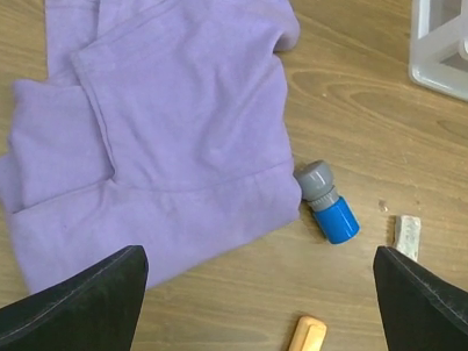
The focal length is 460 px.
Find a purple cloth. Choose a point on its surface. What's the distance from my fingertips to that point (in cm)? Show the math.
Where the fingertips would meet: pixel (258, 256), depth: about 14.9 cm
Purple cloth: pixel (150, 143), depth: about 30.2 cm
Forward = object depth - fingertip depth = 30.2 - 14.9 = 15.3 cm
Right of the fingertips: about -7.9 cm
Down from the fingertips: about -5.5 cm
Straight-line distance = sqrt(forward^2 + right^2 + down^2) = sqrt(15.3^2 + (-7.9)^2 + (-5.5)^2) = 18.1 cm
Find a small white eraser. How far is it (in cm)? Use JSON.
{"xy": [408, 224], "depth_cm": 39.8}
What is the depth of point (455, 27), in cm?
36.8
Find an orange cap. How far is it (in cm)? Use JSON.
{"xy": [310, 332], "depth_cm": 35.0}
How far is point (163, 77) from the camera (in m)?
0.31
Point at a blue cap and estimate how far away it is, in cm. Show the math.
Position in the image: (338, 222)
Edges: (329, 207), (346, 239)
Size in pixels = sqrt((346 - 329)^2 + (239 - 207)^2) = 36 px
Physical size: about 3.0 cm
Distance from the camera = focal length * physical size / size in pixels = 460 * 3.0 / 36 = 38.3 cm
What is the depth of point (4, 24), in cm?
30.4
